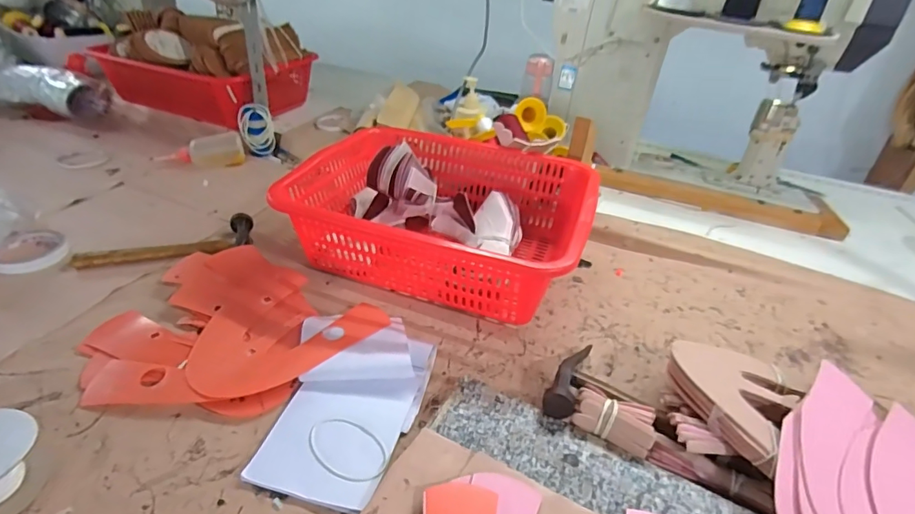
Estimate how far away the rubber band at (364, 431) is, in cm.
49.0
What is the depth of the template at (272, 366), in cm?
59.9
